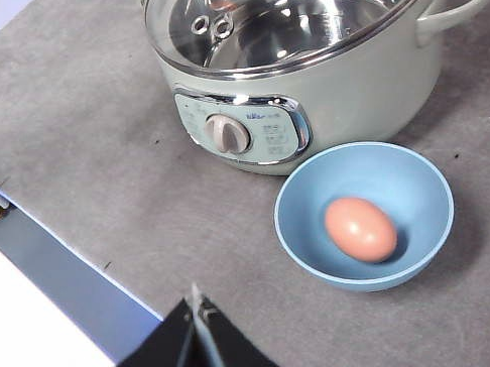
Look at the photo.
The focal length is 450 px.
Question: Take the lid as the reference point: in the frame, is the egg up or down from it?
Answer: down

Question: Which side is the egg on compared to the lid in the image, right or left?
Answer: right

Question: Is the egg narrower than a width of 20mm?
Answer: no

